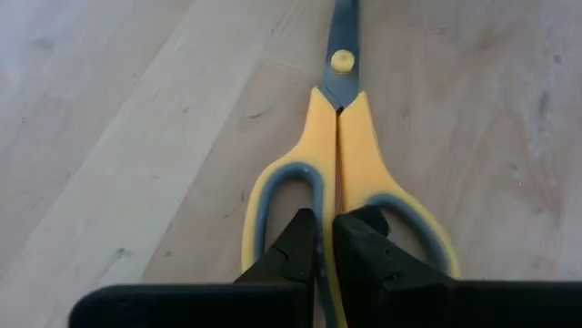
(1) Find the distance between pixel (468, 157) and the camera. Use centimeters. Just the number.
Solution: 9.1
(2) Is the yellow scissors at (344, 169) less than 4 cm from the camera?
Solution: No
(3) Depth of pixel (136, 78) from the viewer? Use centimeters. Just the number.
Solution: 9.8
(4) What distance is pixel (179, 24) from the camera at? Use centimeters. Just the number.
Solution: 10.2
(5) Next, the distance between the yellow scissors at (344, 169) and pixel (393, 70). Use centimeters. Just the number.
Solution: 3.7
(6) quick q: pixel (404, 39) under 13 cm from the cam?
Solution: Yes
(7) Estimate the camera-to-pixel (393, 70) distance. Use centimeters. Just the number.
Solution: 9.8
